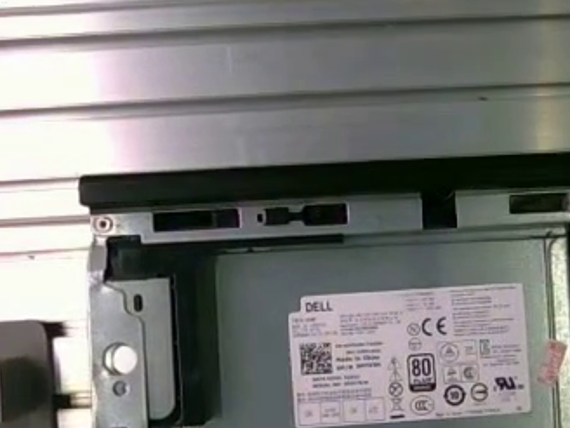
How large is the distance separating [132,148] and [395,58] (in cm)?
15.5

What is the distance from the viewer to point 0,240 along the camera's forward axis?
0.386 m

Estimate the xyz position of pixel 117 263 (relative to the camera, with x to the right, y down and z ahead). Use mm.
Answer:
(-52, 16, 214)

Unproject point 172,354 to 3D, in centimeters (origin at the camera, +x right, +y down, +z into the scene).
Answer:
(-3.4, 4.3, 20.9)

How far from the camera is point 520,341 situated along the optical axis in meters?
0.218

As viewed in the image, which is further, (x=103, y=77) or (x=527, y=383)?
(x=103, y=77)

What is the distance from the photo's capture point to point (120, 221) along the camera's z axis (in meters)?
0.216

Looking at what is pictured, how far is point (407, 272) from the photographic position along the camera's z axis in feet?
0.726

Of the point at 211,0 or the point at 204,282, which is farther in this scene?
the point at 211,0

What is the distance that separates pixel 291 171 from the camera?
21.6 cm

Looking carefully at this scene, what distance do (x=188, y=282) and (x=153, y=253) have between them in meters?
0.014

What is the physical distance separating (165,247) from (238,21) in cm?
21.6

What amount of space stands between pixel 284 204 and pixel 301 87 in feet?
0.623

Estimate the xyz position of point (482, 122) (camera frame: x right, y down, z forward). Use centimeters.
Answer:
(11.1, -5.1, 38.9)

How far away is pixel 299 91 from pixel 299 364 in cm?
20.9

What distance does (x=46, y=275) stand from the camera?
383 mm

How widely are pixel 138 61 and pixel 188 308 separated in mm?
222

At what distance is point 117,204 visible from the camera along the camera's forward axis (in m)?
0.215

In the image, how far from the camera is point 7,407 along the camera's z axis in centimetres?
33.8

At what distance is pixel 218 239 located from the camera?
215mm

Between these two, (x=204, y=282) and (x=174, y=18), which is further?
(x=174, y=18)
